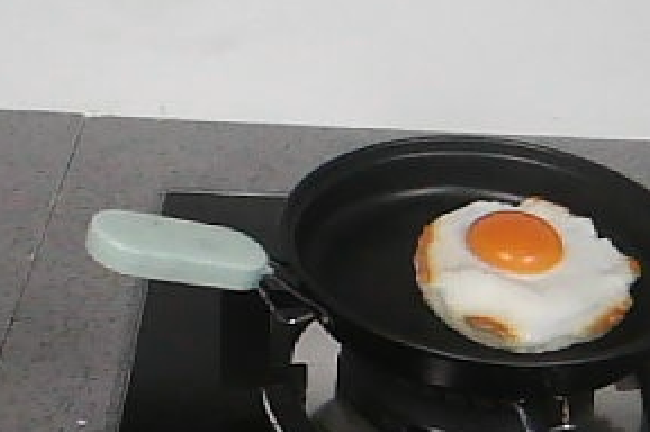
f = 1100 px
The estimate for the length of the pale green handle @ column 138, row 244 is 6.4 centimeters.
